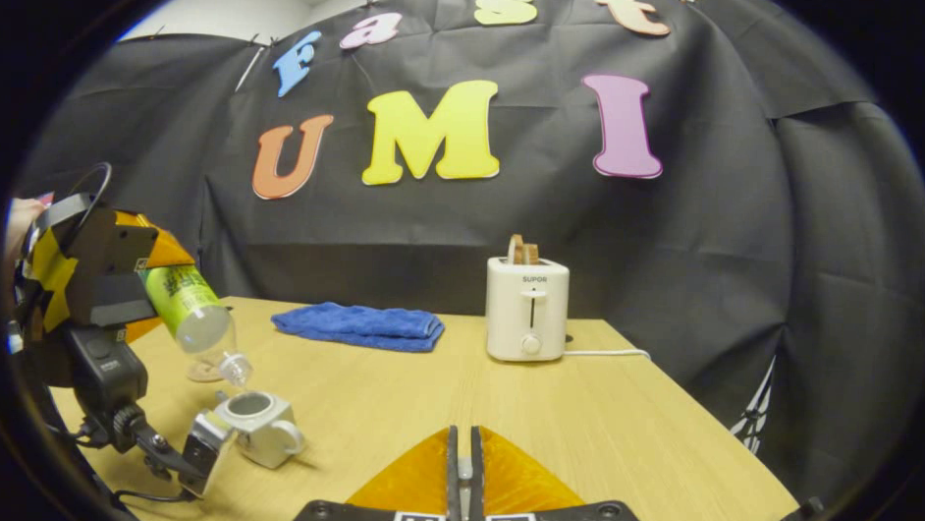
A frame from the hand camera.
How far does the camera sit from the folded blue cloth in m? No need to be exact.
I'd estimate 0.57 meters.
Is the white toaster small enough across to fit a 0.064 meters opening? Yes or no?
no
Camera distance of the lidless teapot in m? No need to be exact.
About 0.18 meters.
